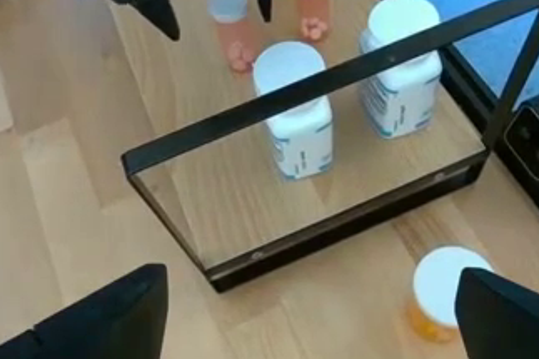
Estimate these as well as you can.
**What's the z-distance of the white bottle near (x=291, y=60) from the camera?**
29.7 centimetres.

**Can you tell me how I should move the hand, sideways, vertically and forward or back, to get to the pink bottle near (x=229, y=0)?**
Left 3.4 centimetres, then up 5.8 centimetres, then forward 27.8 centimetres.

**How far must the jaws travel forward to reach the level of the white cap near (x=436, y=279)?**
16.9 centimetres.

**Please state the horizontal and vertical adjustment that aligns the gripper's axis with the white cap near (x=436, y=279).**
Right 8.4 centimetres, then down 8.8 centimetres.

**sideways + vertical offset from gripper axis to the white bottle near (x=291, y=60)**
Right 0.3 centimetres, then up 2.6 centimetres.

